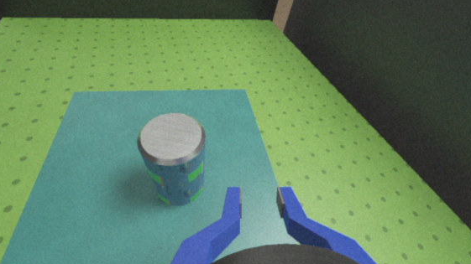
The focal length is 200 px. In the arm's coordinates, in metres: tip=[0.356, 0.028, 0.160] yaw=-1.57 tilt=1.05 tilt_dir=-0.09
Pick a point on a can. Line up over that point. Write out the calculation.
Can: at (174, 156)
Where the gripper would land, going straight down: (229, 240)
Offset right in the image ≈ -0.067 m
Offset up in the image ≈ 0.048 m
Image right, in the arm's axes = (cos(yaw), sin(yaw)) = (cos(-1.57), sin(-1.57)) = (0.001, -1.000)
Image up, in the arm's axes = (-sin(yaw), cos(yaw)) = (1.000, 0.001)
Move = offset right × image right + offset up × image up = -0.067 × (0.001, -1.000) + 0.048 × (1.000, 0.001) = (0.048, 0.067) m
Target = tip + move = (0.356, 0.028) + (0.048, 0.067) = (0.404, 0.095) m
Distance to move = √(0.048² + 0.067²) = 0.082 m
Lined up before moving (within 0.02 m)? 0.082 ≥ 0.02, so no
